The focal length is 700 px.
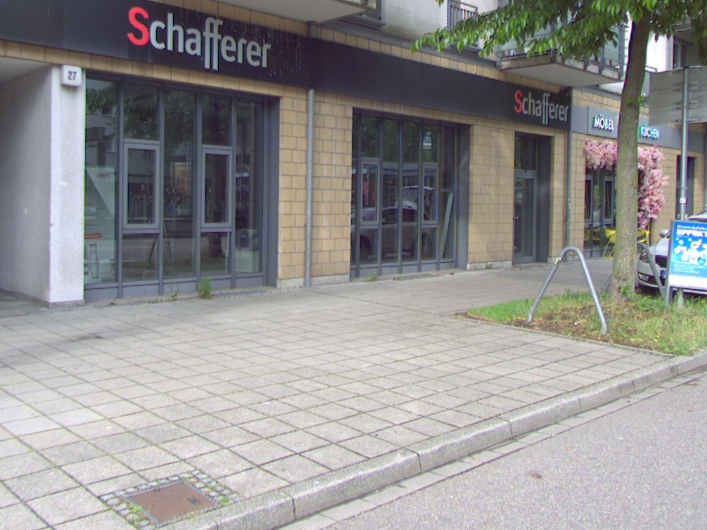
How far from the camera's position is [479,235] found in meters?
15.1

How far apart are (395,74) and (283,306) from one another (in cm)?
536

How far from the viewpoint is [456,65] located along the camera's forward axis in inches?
557

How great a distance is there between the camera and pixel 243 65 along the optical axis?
10.1 m

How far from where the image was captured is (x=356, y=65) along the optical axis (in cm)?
1182

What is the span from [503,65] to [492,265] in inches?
163

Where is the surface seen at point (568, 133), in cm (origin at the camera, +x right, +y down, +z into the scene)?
(520, -311, 1759)

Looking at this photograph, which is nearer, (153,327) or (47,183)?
(153,327)

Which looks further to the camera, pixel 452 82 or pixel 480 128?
pixel 480 128

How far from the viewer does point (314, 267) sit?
1161 cm

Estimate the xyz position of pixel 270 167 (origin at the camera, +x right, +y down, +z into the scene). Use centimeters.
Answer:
(-136, -152, 1123)

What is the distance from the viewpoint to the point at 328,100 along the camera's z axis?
38.1 feet

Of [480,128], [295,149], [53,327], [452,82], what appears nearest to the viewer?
[53,327]

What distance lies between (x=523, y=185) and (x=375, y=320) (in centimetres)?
1120

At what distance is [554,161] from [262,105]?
876 cm

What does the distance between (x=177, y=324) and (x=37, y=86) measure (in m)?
3.61

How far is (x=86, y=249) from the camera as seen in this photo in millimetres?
10204

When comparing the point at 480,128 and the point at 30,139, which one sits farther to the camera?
the point at 480,128

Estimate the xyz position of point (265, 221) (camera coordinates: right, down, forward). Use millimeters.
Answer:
(-1443, -684, 11304)

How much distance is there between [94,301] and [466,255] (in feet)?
27.8

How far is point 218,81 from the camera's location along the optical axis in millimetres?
9918

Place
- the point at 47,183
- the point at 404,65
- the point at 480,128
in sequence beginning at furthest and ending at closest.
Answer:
the point at 480,128 → the point at 404,65 → the point at 47,183

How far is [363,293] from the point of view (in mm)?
10794
